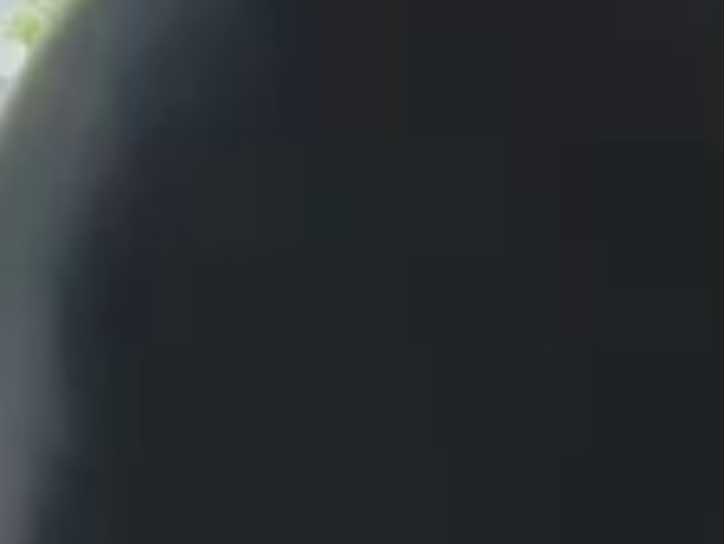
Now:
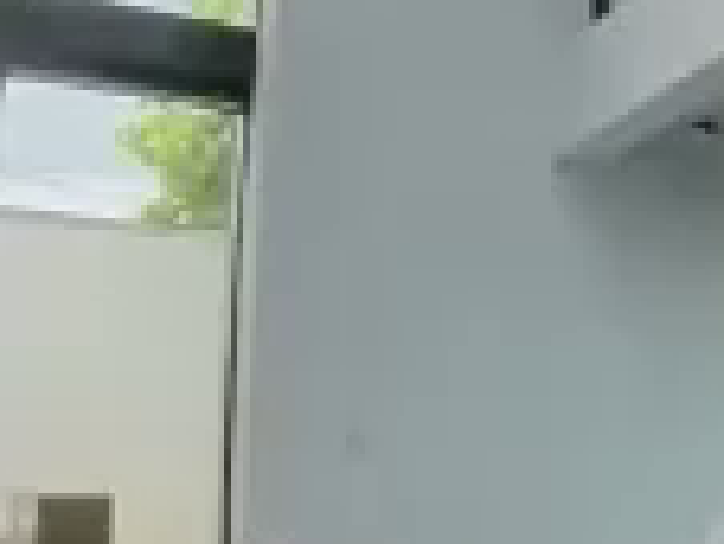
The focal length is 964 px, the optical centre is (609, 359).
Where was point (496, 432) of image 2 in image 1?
hidden
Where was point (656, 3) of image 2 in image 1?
out of view
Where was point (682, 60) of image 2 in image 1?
out of view
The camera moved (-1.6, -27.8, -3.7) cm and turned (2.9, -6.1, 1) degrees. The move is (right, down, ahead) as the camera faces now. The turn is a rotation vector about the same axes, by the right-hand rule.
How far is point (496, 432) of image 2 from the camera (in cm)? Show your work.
Match in image 1: hidden, so can't triangulate
Estimated depth ≈ 353.0 cm
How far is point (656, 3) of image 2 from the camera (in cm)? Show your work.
Match in image 1: out of view, so can't triangulate
Estimated depth ≈ 330.0 cm
